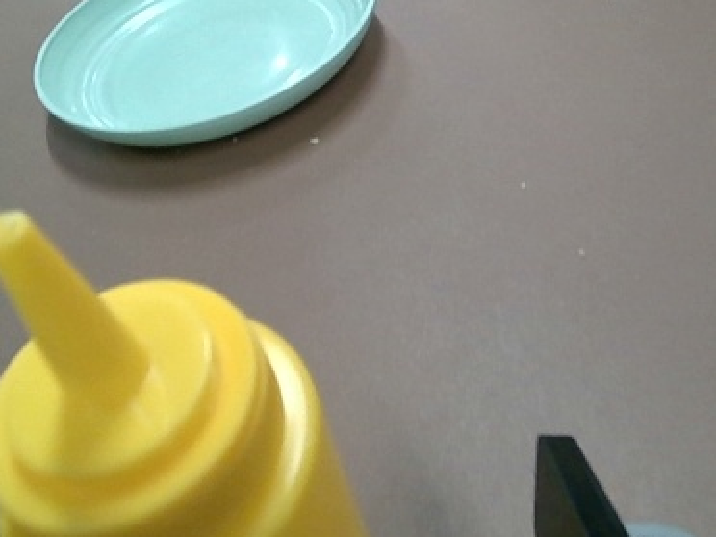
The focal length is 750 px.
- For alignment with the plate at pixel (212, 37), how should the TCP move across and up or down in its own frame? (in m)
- Left by 0.083 m, up by 0.112 m
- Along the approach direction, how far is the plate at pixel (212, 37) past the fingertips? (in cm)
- 29.5 cm
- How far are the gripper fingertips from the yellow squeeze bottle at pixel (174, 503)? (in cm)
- 8.3 cm
